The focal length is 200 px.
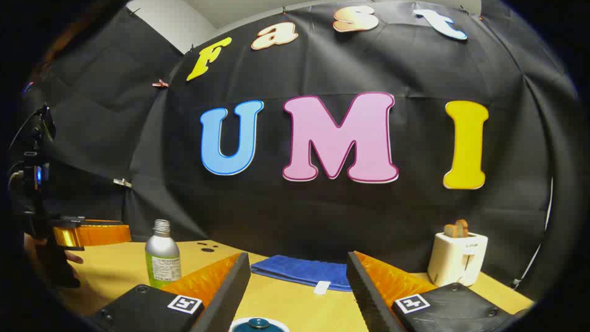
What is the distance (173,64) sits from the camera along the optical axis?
1.259m

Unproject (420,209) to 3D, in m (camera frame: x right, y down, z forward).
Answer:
(0.380, 0.149, 0.503)

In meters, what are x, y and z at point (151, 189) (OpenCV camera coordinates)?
(-0.908, 0.159, 1.003)

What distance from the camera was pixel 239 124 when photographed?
81.5 centimetres

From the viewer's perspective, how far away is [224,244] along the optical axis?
33.05 inches

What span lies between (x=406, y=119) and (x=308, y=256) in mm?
634

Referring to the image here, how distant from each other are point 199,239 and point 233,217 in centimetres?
31.9

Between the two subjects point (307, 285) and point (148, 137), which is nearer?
point (307, 285)

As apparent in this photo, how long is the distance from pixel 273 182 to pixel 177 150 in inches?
27.55

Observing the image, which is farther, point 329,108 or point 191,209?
point 191,209

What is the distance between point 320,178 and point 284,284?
399 mm

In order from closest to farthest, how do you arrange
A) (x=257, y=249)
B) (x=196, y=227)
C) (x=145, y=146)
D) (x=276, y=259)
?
(x=276, y=259) → (x=257, y=249) → (x=196, y=227) → (x=145, y=146)

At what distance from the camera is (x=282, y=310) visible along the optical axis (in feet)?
1.063

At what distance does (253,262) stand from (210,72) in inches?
45.71

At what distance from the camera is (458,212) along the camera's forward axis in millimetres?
435

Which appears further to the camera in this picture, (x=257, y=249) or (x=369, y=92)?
(x=257, y=249)

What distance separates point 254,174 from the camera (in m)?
0.769

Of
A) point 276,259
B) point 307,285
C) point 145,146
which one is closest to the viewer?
point 307,285

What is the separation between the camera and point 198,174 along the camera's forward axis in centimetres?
91.7

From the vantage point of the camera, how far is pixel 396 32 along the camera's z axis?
0.542m

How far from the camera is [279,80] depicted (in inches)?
29.97

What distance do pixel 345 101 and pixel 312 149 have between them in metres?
0.219

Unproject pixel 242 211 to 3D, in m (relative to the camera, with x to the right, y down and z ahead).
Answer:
(-0.218, 0.214, 0.788)
